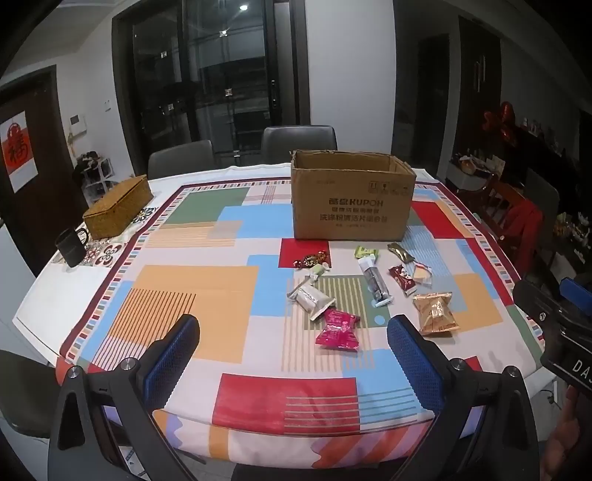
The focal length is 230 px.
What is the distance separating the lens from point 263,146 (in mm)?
1056

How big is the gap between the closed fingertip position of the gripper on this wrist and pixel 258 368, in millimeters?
189

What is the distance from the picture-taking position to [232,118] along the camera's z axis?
58.03 inches

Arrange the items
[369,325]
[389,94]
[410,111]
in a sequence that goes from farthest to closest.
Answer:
[410,111] → [389,94] → [369,325]

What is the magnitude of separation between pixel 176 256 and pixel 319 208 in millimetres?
319

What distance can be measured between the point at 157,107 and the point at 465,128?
3.144 meters

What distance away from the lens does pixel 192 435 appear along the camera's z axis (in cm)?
19.1

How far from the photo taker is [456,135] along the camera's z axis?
185.1cm

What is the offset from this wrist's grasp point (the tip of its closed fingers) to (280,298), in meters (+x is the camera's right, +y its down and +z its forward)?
(-0.020, 0.040, 0.231)

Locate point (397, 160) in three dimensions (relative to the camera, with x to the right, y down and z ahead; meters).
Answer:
(0.231, -0.204, 0.439)

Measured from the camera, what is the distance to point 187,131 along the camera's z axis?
154.4 cm

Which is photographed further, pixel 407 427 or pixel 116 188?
pixel 116 188

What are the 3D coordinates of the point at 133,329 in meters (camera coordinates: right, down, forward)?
(-0.278, 0.136, 0.309)

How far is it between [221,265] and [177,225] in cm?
23.4

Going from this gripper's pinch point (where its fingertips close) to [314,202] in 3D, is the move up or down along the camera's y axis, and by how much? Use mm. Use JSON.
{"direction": "up", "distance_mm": 125}

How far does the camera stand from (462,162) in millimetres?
1791

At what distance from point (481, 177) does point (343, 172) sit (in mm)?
2458

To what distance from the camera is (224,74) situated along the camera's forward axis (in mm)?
1229

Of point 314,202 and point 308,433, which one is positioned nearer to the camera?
point 308,433

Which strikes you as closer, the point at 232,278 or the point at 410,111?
the point at 232,278

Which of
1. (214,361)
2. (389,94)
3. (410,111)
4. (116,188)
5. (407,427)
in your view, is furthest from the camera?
(410,111)

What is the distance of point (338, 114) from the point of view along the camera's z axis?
4.319 ft

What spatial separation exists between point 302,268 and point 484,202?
0.970 m

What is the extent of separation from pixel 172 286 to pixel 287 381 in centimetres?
27.6

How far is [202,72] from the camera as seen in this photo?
1.208m

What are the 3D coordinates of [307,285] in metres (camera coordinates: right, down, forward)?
(0.022, 0.051, 0.345)

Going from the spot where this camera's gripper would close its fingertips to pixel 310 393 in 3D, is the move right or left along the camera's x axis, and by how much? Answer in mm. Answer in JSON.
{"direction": "right", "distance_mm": 22}
